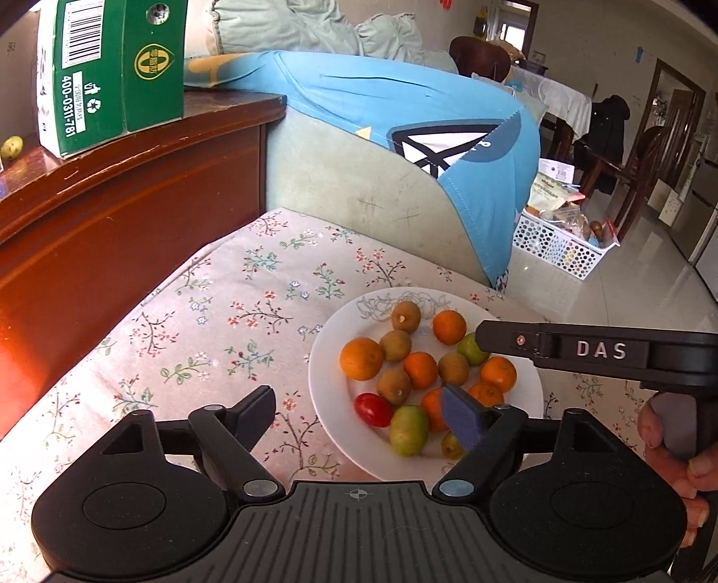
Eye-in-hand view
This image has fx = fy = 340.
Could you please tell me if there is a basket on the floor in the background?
Yes, there is.
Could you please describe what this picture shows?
A black gripper is held over a plate of small, colourful fruits on a floral cloth, with a sofa and a room with chairs in the background.
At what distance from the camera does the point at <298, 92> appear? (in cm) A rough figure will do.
33
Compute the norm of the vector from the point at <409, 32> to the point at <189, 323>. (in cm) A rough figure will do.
122
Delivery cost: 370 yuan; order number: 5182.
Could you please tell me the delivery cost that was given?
The delivery cost given is 370 yuan.
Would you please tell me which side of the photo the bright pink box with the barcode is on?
The box with the barcode is on the left side, but it is green rather than bright pink.
